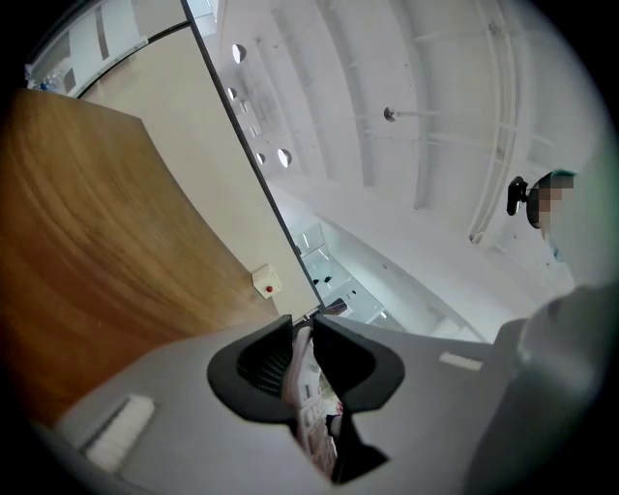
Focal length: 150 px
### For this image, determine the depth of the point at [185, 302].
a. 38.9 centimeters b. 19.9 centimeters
b. 19.9 centimeters

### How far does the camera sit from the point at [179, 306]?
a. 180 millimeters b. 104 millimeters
a. 180 millimeters

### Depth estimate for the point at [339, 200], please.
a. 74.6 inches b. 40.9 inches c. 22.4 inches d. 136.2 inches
d. 136.2 inches

